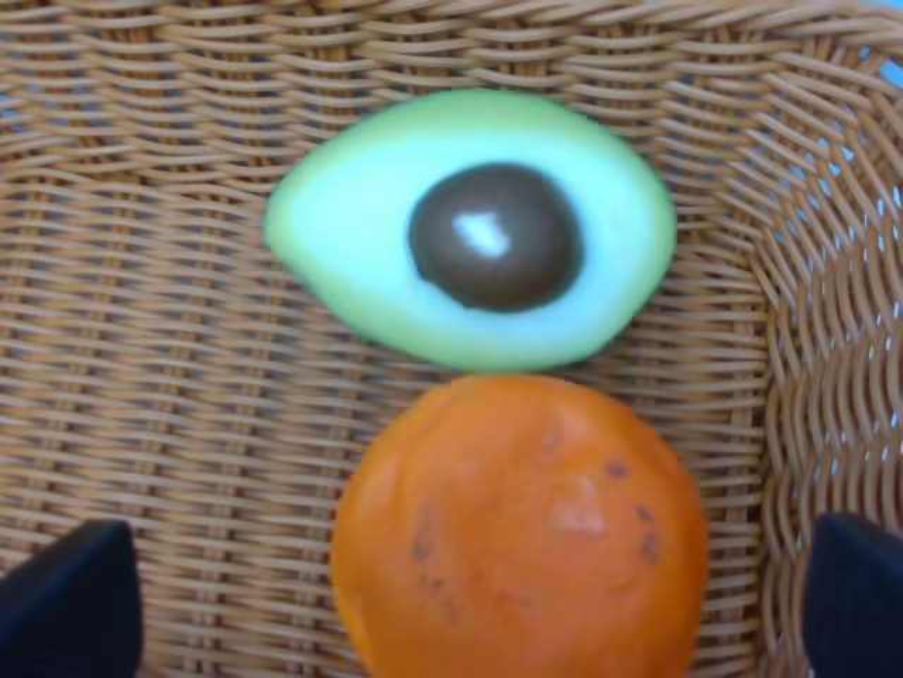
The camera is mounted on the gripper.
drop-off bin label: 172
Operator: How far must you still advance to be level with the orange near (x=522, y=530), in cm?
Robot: 2.9cm
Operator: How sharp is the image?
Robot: Slightly soft and blurry.
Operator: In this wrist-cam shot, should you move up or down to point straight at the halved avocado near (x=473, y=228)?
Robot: up
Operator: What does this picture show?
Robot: A woven basket holding a halved avocado and a round orange fruit with dark spots, with two dark gripper fingers at the lower edges.
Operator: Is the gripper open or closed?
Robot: Open.
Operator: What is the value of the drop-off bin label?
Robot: The drop-off bin label is 172.
